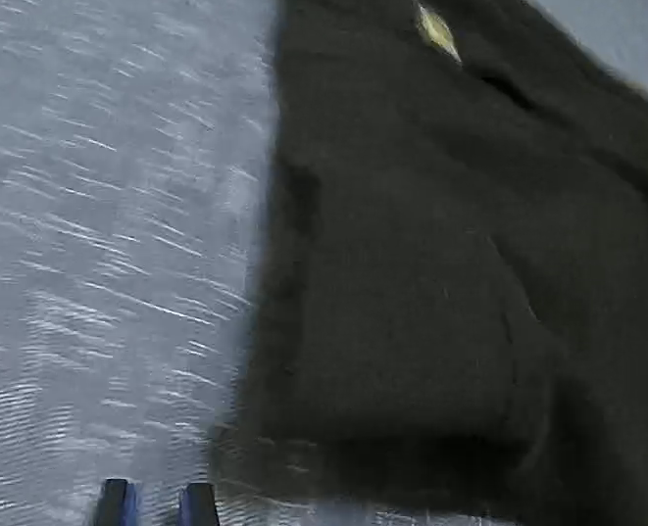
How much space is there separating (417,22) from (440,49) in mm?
22

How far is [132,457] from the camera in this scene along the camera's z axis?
0.471 ft

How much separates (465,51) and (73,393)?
250mm

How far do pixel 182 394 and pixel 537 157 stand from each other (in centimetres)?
19.4

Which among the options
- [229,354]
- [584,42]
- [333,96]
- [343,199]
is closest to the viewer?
[229,354]

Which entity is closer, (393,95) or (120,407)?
(120,407)

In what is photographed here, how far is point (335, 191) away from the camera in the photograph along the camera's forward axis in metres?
0.20

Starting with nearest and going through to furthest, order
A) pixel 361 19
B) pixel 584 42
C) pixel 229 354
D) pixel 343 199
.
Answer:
pixel 229 354, pixel 343 199, pixel 361 19, pixel 584 42

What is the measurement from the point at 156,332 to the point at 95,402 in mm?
29

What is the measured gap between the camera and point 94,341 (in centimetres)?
15.8

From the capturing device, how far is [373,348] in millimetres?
157

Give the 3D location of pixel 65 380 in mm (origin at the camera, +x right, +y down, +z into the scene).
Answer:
(-69, 31, 148)

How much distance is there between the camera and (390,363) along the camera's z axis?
15.5 cm

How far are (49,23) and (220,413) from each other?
0.19 m

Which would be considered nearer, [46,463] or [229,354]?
[46,463]

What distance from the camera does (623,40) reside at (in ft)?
1.95

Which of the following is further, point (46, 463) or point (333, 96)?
point (333, 96)

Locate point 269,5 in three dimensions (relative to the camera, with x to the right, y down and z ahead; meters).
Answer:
(-0.022, -0.139, 0.305)

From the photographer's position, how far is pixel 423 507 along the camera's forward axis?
6.50 inches

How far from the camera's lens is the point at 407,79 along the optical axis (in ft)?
0.84

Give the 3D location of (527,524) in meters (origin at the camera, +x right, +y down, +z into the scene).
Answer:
(0.071, 0.080, 0.175)

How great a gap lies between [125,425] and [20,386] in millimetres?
31

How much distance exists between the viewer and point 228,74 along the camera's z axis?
25.3 cm
